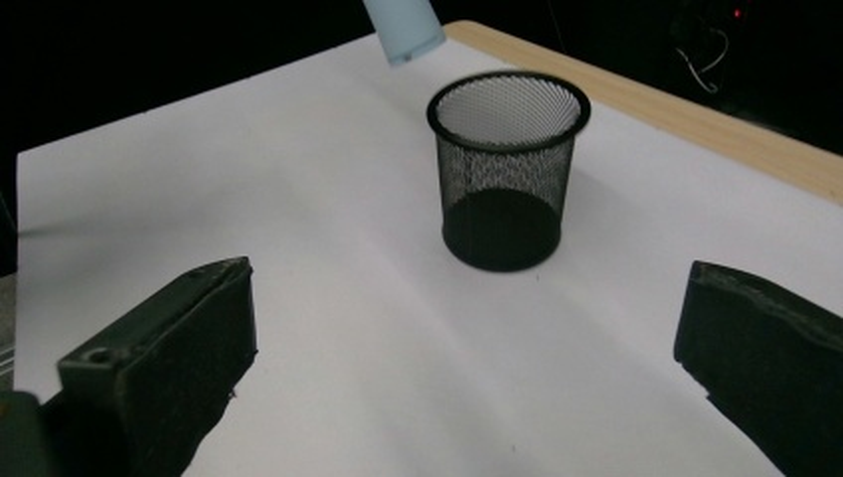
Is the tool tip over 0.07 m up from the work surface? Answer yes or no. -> yes
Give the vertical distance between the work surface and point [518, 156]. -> about 0.092 m
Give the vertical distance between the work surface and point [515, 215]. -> about 0.048 m
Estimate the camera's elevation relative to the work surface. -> about 0.223 m
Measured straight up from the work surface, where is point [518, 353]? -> about 0.000 m
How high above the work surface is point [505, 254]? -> about 0.015 m
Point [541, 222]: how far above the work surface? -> about 0.037 m
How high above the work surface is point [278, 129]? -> about 0.000 m
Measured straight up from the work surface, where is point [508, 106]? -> about 0.075 m
